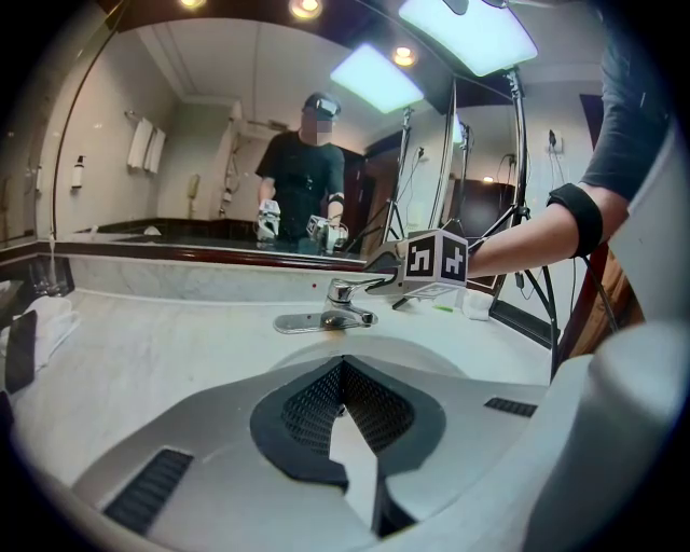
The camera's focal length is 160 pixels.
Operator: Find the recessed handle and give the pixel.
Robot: not in frame
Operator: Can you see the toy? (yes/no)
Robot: no
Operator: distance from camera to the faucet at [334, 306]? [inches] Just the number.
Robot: 13.2
